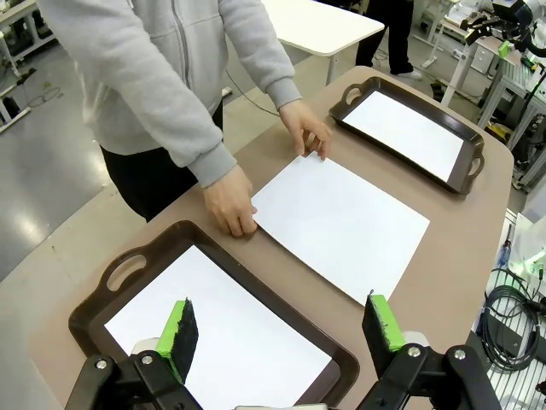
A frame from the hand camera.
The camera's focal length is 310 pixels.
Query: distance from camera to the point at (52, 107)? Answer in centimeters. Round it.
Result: 222cm
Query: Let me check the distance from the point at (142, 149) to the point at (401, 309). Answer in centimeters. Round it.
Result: 62cm
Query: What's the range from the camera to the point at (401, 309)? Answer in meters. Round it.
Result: 0.48m
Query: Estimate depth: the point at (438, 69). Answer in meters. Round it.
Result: 2.66m
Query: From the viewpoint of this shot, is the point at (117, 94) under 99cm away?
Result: yes
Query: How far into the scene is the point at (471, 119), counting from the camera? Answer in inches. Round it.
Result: 85in
